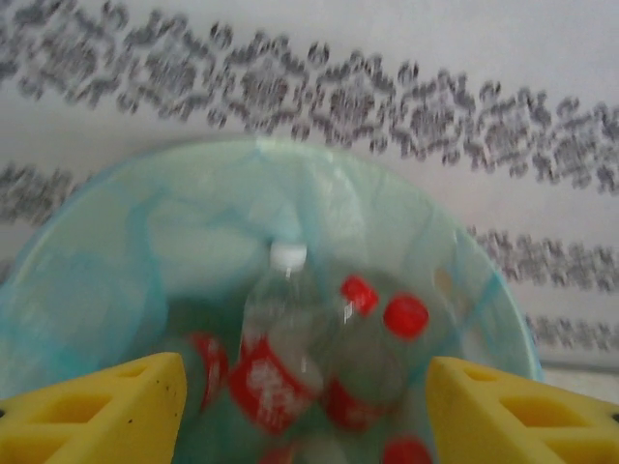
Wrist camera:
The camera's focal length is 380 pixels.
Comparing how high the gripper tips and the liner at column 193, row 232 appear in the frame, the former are lower.
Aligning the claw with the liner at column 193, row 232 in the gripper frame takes 8.4 cm to the left and 5.2 cm down.
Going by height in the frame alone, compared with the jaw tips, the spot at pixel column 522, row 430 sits lower.
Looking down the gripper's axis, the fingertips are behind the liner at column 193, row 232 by 18.8 cm.
